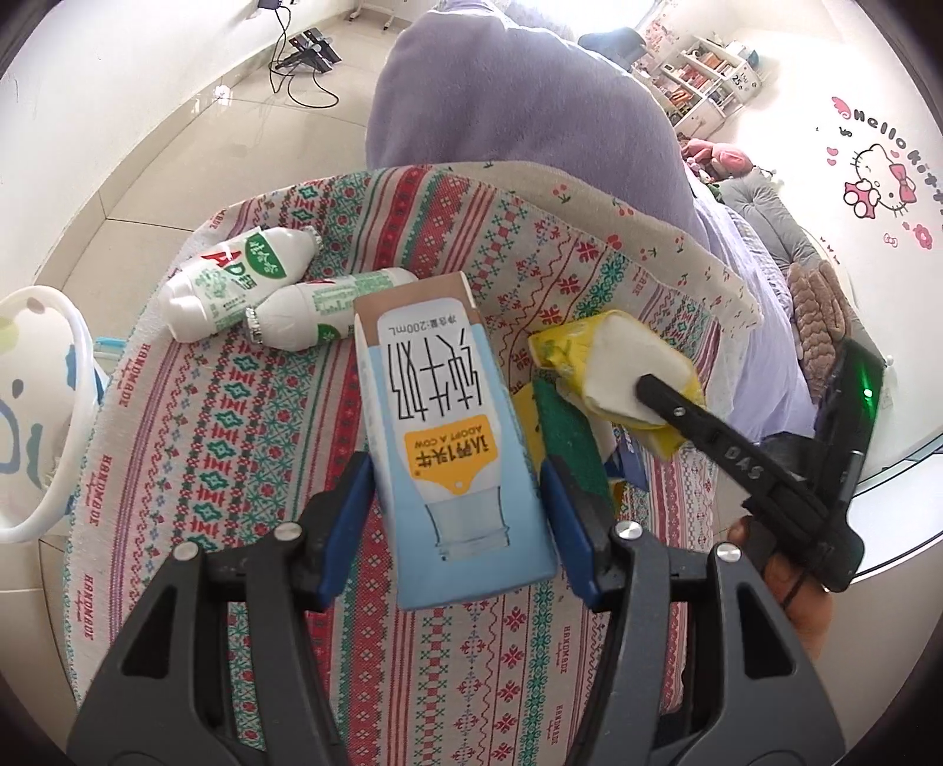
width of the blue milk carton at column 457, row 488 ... 47 millimeters
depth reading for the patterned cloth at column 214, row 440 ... 160 millimeters
